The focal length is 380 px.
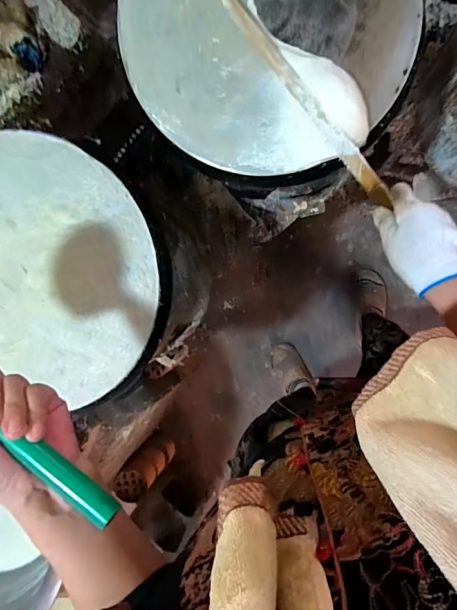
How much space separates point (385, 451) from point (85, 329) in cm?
45.7

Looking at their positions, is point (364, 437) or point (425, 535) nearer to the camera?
point (425, 535)

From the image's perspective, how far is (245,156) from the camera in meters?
0.512

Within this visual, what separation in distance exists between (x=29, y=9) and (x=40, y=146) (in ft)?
0.914

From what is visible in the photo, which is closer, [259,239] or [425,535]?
[425,535]

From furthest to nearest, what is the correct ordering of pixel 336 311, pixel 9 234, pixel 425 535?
1. pixel 336 311
2. pixel 9 234
3. pixel 425 535

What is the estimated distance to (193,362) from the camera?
147.7 cm

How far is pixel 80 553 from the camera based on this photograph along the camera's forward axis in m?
0.345

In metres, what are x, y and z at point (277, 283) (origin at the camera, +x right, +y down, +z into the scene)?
(0.196, -0.080, 1.402)

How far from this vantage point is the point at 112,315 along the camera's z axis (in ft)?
1.846

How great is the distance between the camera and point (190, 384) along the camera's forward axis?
1.486 metres

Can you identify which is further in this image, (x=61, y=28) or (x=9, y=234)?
(x=61, y=28)

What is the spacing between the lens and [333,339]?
1.385 m

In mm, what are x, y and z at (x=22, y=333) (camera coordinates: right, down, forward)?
(-282, 42, 587)

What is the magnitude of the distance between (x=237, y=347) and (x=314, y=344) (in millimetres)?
289

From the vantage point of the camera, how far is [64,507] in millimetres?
340

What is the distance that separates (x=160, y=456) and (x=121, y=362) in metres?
0.943

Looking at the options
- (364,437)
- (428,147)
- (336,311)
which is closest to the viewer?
(364,437)

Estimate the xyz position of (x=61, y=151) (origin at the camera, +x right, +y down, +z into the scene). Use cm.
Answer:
(-21.5, -20.4, 55.0)

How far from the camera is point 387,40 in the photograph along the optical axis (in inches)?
18.33

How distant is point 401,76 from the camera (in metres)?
0.466

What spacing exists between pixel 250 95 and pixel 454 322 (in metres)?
0.375

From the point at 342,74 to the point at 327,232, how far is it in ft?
2.938
